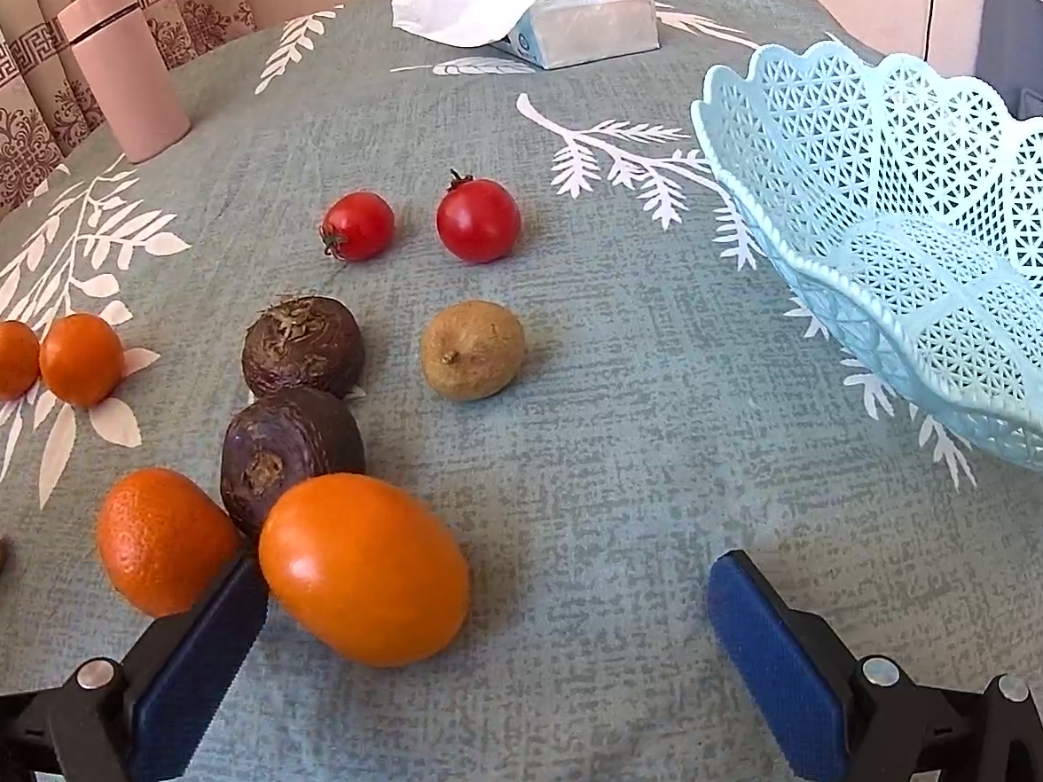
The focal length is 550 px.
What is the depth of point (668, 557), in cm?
11.6
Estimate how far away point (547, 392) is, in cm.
15.0
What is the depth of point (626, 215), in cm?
19.1
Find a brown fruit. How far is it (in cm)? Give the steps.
Position in the image: (470, 347)
Edges: (420, 351), (524, 351)
Size in pixels = 524 − 420 = 104 px
Physical size ≈ 2.7 cm
Distance from the camera = focal length × physical size ÷ size in pixels = 550 × 2.7 ÷ 104 = 14.3 cm
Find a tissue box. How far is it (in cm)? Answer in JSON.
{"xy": [603, 22], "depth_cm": 27.5}
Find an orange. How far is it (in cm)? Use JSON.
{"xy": [362, 562], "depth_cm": 9.4}
